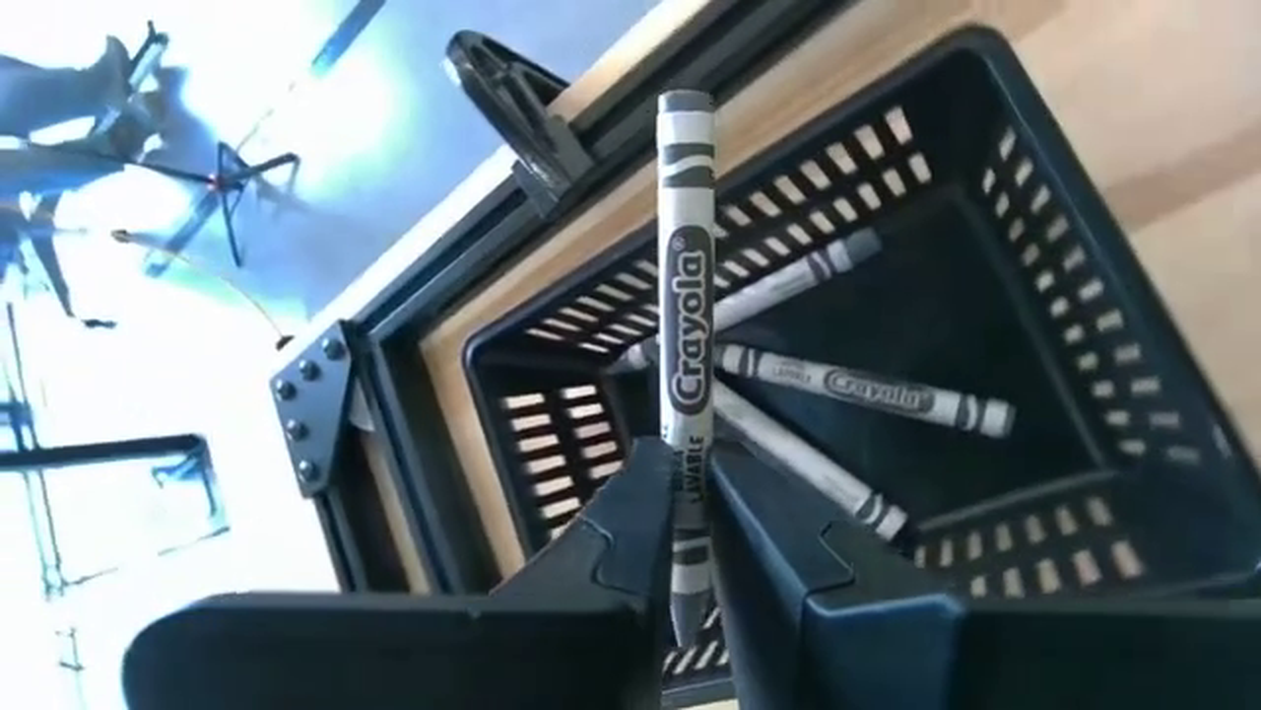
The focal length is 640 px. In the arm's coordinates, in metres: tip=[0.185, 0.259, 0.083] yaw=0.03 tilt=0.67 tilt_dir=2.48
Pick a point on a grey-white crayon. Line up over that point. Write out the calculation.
Grey-white crayon: pixel (970, 413)
Going straight down, the gripper lands at: (829, 440)
Gap right in the image ≈ 0.037 m
Gap up in the image ≈ 0.009 m
Image right, in the arm's axes = (cos(yaw), sin(yaw)) = (cos(0.03), sin(0.03)) = (1.000, 0.030)
Image up, in the arm's axes = (-sin(yaw), cos(yaw)) = (-0.030, 1.000)
Move = gap right * image right + gap up * image up = 0.037 * (1.000, 0.030) + 0.009 * (-0.030, 1.000) = (0.037, 0.010) m
Target = tip + move = (0.185, 0.259) + (0.037, 0.010) = (0.222, 0.269) m
Length of the move = sqrt(0.037^2 + 0.010^2) = 0.038 m
Already lined up (within 0.02 m)? 0.038 >= 0.02, so no
